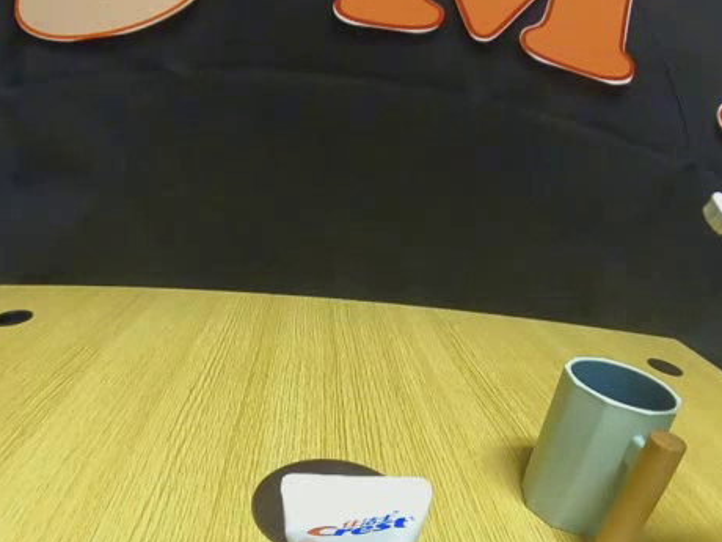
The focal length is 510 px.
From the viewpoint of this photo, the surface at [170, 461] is 29.5 cm away.
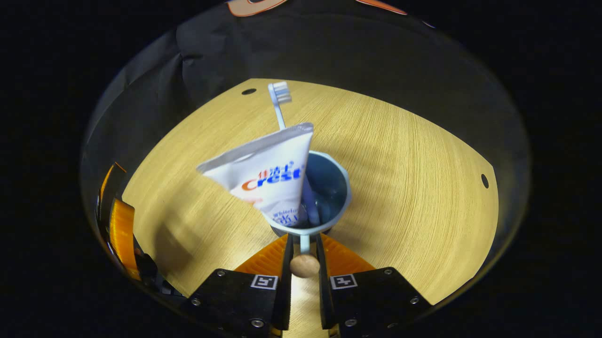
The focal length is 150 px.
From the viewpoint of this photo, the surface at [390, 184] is 23.2 cm away.
